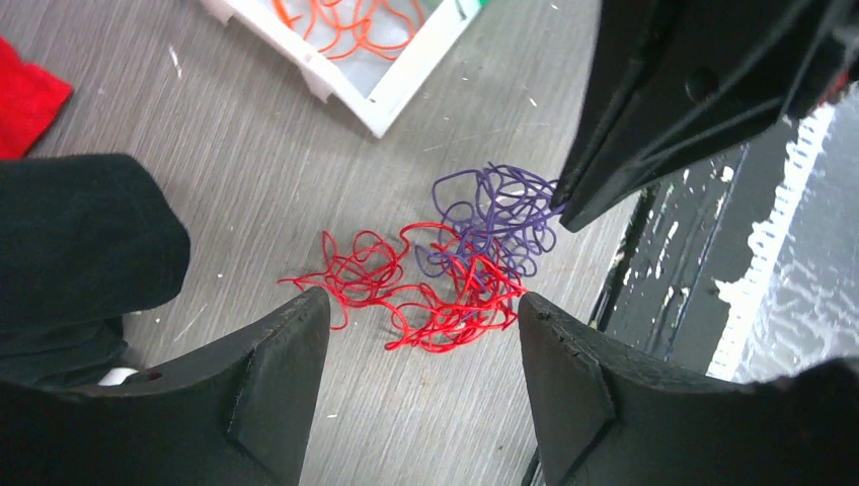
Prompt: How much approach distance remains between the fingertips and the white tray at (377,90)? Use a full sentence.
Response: In the pointing direction, the distance still to close between the jaws and the white tray at (377,90) is 7.3 inches.

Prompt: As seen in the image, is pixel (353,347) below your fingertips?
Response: Yes.

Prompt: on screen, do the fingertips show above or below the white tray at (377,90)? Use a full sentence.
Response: The fingertips appear below the white tray at (377,90) in the camera image.

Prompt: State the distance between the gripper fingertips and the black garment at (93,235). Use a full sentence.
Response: The distance separating the black garment at (93,235) from the fingertips is 5.3 inches.

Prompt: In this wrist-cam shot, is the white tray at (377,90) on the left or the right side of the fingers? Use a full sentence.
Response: Compared with the jaws, the white tray at (377,90) is off to the left.

